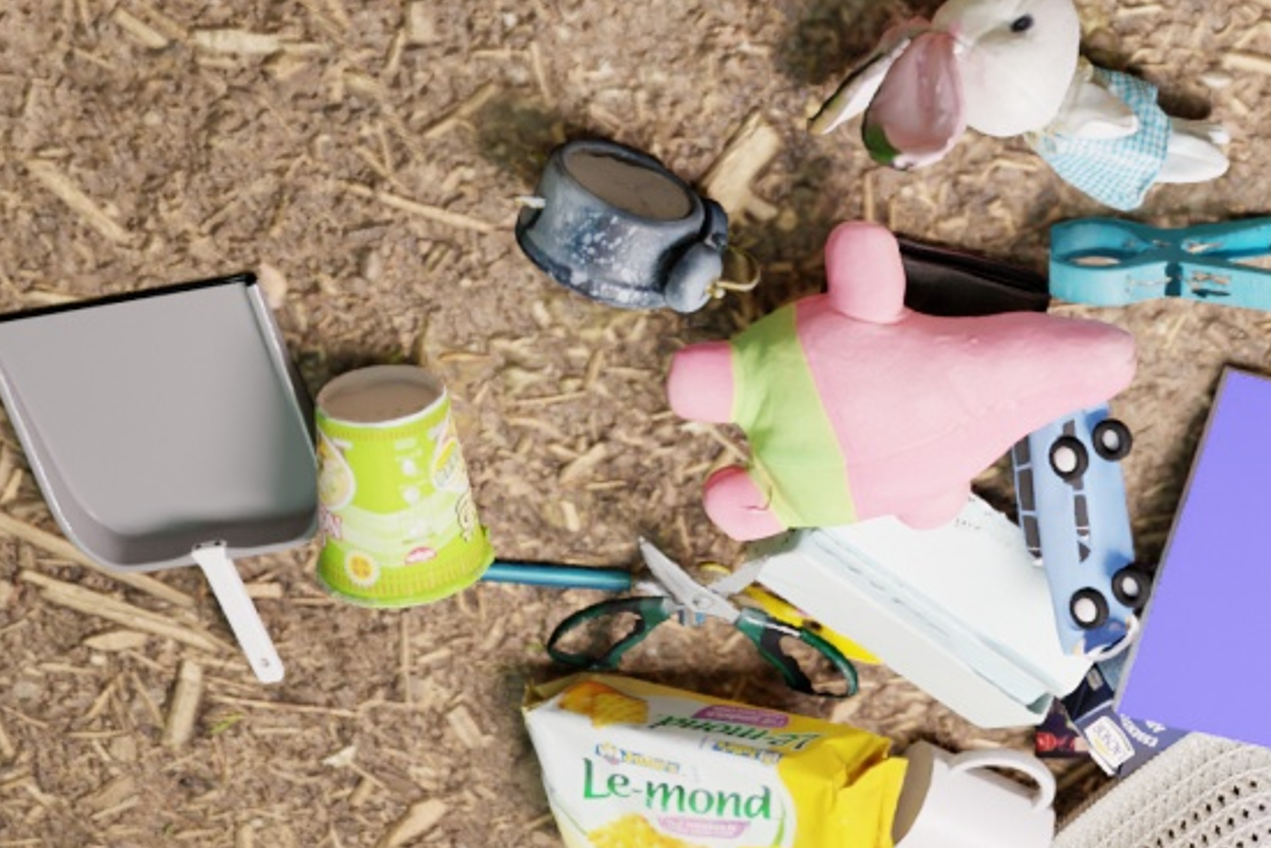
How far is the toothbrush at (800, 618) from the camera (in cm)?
126.6
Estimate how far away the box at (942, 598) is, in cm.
121.7
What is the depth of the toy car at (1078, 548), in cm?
116.3
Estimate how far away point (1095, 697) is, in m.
1.275
